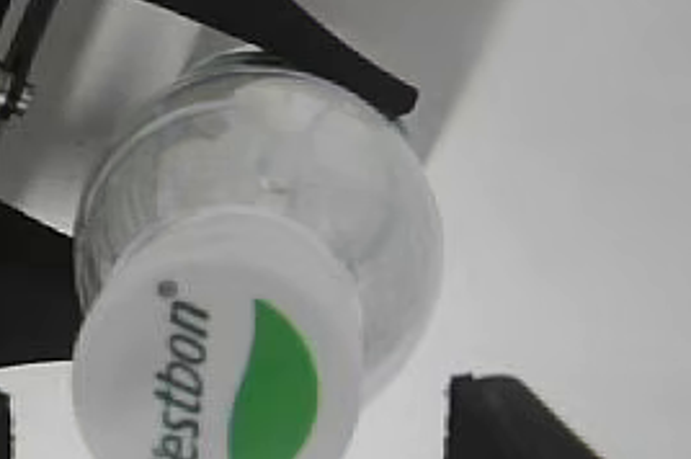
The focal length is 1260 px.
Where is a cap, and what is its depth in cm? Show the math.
Position in the image: (220, 336)
Opposite edges: (73, 366), (359, 366)
Size in the image = 359 − 73 = 286 px
Real size ≈ 3.0 cm
Depth = focal length × real size / size in the image = 1260 × 3.0 / 286 = 13.2 cm
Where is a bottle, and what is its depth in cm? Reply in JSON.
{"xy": [225, 259], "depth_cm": 12.7}
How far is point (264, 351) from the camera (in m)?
0.128
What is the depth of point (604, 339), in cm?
30.4
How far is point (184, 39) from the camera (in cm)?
29.8
